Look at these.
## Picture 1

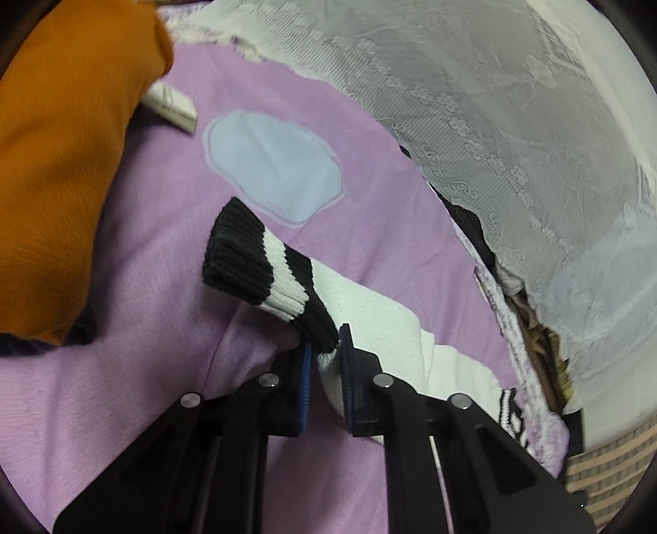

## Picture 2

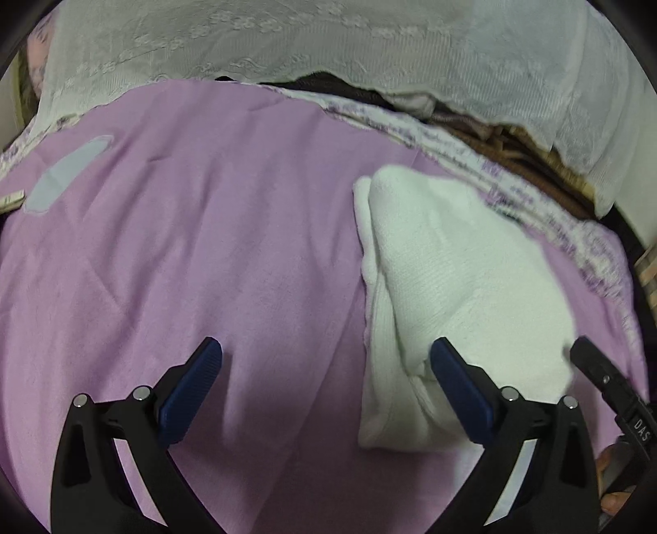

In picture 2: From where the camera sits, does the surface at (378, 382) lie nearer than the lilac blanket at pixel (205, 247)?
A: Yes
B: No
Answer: A: Yes
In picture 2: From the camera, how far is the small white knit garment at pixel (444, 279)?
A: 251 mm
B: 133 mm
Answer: B: 133 mm
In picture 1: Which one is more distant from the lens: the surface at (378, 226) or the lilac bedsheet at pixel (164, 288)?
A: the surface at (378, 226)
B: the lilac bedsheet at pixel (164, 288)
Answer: A: the surface at (378, 226)
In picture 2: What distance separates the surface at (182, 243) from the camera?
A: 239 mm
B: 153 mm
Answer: B: 153 mm
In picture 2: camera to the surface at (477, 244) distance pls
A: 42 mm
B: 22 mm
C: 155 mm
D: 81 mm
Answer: C: 155 mm
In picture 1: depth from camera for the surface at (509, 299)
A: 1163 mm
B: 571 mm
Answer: B: 571 mm
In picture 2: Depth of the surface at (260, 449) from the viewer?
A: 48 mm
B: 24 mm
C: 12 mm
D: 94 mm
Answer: D: 94 mm
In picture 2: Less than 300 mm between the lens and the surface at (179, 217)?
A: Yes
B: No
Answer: A: Yes
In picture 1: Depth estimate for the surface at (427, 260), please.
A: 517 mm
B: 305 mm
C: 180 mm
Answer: B: 305 mm
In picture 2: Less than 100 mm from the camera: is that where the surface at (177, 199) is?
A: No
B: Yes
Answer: A: No
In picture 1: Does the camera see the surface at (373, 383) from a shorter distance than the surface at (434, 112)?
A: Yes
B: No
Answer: A: Yes
